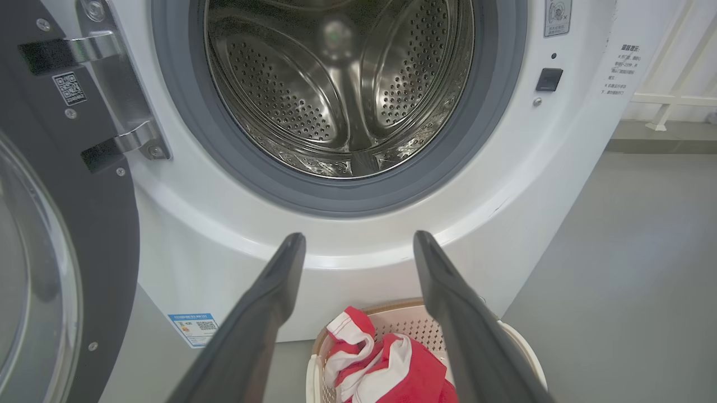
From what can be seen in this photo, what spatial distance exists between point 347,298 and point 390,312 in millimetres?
72

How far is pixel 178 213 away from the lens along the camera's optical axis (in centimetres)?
31.2

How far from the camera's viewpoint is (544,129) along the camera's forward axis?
0.301 meters

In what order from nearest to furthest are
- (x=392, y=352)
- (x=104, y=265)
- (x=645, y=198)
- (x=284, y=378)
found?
1. (x=104, y=265)
2. (x=392, y=352)
3. (x=284, y=378)
4. (x=645, y=198)

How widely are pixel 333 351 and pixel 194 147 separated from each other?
0.316 meters

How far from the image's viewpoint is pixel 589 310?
1.845 feet

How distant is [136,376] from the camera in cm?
46.0

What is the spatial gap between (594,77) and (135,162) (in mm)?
462

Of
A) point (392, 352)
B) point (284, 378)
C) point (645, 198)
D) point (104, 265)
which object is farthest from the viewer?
point (645, 198)

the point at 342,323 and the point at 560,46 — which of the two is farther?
the point at 342,323

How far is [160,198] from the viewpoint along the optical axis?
0.984ft

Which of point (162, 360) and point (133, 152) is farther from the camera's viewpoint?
point (162, 360)

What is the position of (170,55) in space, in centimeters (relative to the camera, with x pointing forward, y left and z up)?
(23.2, 16.1, 11.9)

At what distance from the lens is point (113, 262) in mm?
234

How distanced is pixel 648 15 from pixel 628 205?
903mm

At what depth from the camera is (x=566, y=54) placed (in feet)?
0.849

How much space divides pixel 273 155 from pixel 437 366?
34.1 centimetres

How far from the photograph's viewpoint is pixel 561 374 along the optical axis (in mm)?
462

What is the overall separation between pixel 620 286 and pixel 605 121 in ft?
1.825

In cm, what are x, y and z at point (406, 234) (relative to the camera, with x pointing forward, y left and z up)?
(38.2, -6.8, -5.8)

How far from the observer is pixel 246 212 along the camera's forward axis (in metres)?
0.338

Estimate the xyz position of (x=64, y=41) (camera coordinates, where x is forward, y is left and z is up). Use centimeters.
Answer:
(18.1, 20.6, 10.7)

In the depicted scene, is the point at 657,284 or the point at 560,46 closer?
the point at 560,46
